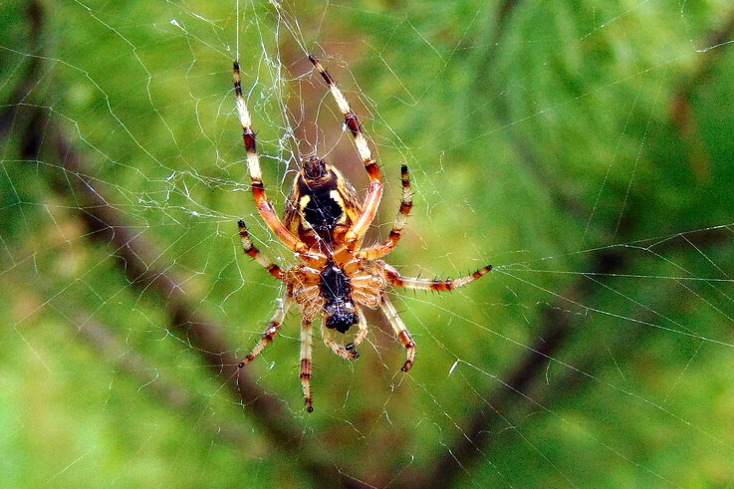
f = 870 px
What's the depth of the spider at x=332, y=245 in this frame in centimeters?

9.0 cm

If you measured straight from pixel x=538, y=363 to the spider at x=332, y=245 with a ruler, what would you get in centimeters?

3.6 cm

what is distance between pixel x=50, y=129 and pixel x=691, y=248
Report lengths in centimeters.

4.1 cm

Depth to pixel x=50, y=129, please. Report lengths in centimeters.

5.4 cm

what is distance of pixel x=691, y=248 to the camera
Report lengths in centimeters.

5.5 cm

